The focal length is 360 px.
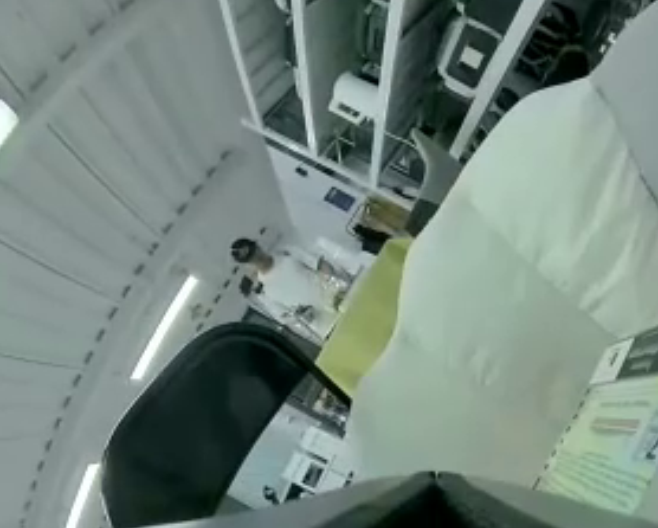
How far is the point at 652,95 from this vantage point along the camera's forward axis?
23.8cm

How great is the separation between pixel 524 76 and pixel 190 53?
2.620 meters

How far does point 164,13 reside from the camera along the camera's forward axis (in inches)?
88.97

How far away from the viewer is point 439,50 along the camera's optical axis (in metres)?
1.317

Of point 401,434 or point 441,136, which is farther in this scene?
point 441,136

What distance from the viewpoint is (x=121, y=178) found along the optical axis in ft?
9.684

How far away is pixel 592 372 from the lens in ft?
1.102

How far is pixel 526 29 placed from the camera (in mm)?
883

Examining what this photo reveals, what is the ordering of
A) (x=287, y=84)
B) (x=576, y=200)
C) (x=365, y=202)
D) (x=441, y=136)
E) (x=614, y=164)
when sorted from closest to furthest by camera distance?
(x=614, y=164) < (x=576, y=200) < (x=441, y=136) < (x=287, y=84) < (x=365, y=202)

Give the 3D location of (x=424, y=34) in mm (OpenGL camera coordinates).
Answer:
(356, 999, -1374)

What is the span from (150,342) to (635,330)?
407.2cm

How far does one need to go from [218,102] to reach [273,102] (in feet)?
4.480

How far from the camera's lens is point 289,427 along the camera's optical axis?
4.616 m

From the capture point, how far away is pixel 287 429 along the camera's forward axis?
4.600 metres

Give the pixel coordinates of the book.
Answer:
(642, 417)

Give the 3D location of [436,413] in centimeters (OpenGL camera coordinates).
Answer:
(14.1, -20.7, -44.9)

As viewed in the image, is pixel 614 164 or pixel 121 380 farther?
pixel 121 380

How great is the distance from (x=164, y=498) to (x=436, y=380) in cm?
45.3
